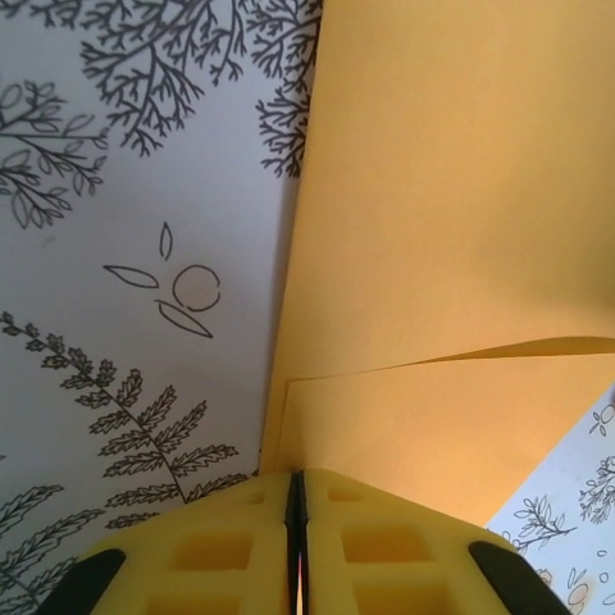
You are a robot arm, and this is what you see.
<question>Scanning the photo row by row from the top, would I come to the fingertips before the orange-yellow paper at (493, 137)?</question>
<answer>no</answer>
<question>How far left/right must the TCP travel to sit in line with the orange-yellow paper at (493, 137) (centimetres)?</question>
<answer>right: 3.6</answer>
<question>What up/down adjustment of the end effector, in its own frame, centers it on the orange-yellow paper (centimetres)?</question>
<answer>up: 6.0</answer>
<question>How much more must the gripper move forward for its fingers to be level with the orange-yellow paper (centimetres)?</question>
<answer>2.6</answer>
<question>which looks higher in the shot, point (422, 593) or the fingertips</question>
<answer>the fingertips</answer>
